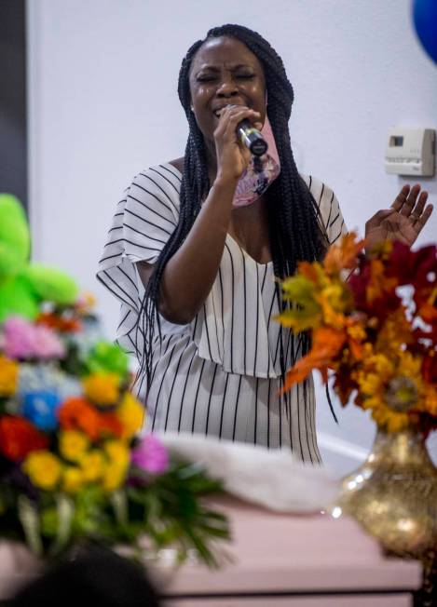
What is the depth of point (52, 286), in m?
4.347
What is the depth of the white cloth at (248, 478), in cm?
440.8
